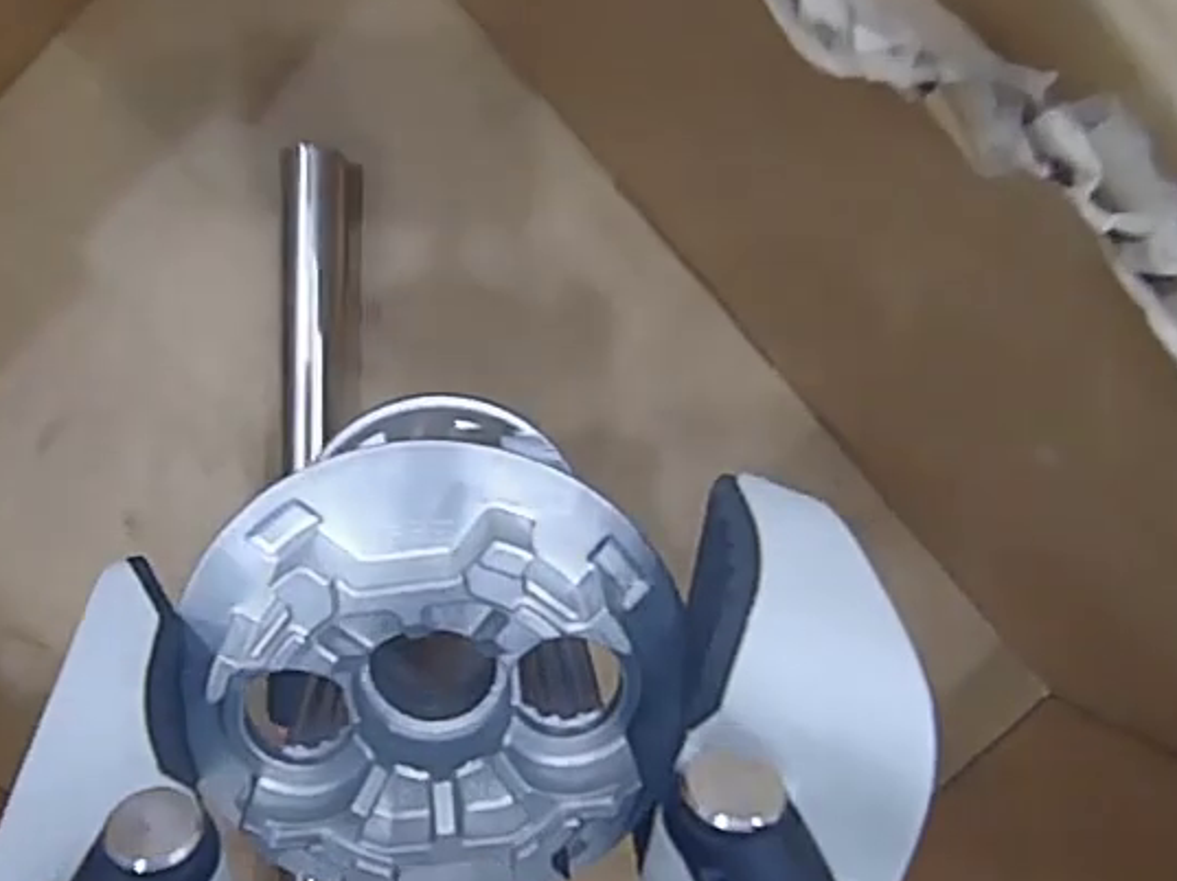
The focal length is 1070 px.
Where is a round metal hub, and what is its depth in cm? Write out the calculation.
Position in the image: (432, 680)
Endpoints: (257, 499), (607, 849)
Size in pixels = √((607 - 257)² + (849 - 499)²) = 495 px
Physical size ≈ 6.0 cm
Distance from the camera = focal length × physical size / size in pixels = 1070 × 6.0 / 495 = 13.0 cm
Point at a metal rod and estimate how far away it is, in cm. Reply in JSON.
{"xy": [316, 180], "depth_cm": 24.5}
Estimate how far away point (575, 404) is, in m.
0.262
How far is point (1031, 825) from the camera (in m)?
0.249
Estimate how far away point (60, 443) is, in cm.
26.3
